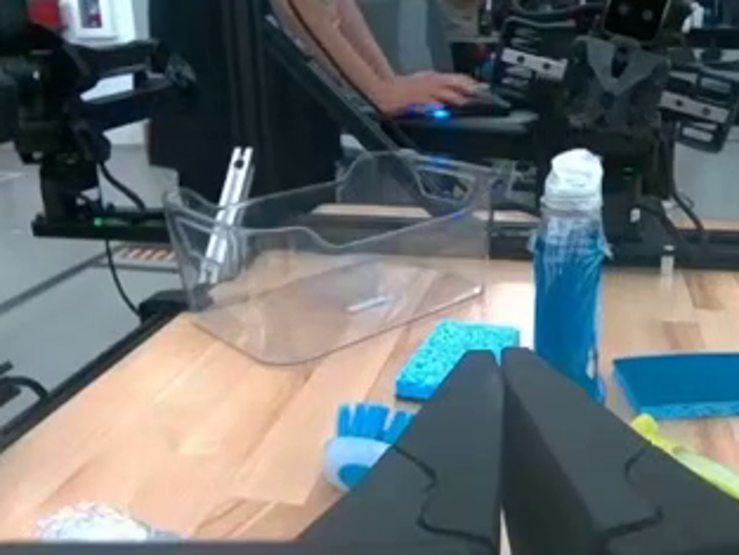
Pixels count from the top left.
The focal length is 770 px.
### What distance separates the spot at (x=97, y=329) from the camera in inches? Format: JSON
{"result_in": 107.0}

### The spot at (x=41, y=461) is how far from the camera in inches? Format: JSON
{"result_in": 18.2}

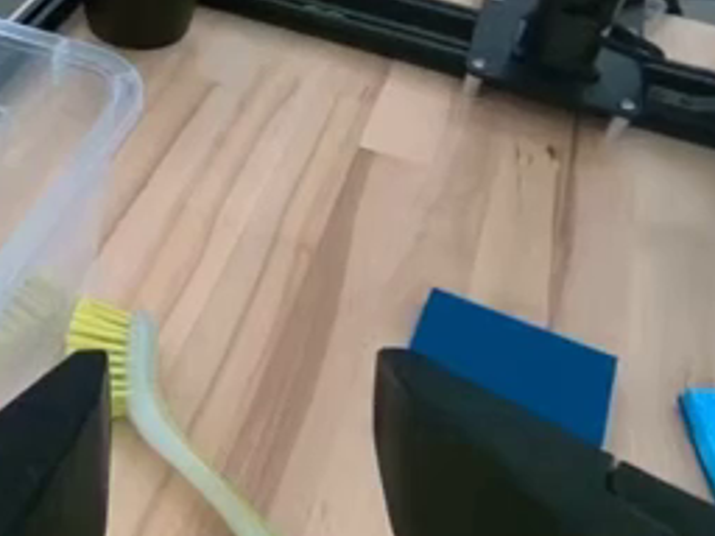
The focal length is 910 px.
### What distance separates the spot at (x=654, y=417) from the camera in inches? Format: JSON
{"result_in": 20.6}

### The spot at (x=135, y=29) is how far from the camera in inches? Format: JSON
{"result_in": 25.5}

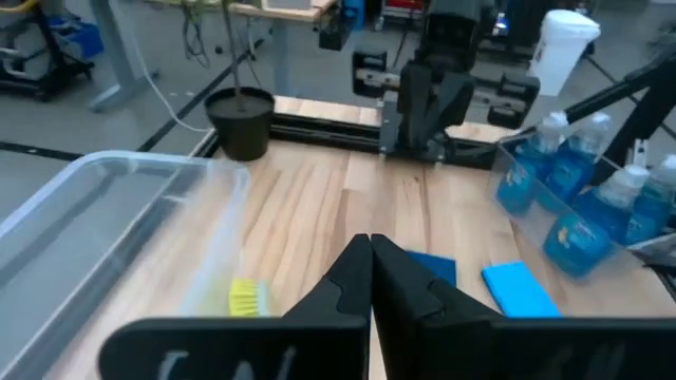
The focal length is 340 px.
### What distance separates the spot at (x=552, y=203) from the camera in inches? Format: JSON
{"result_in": 18.2}

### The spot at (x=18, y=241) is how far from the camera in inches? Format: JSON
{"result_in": 11.6}

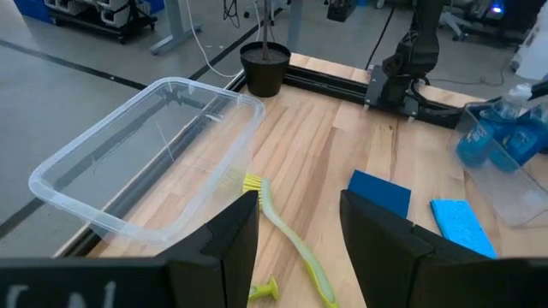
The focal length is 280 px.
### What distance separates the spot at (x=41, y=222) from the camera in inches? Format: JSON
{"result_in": 51.2}

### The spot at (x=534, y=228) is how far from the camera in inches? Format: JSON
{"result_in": 18.4}

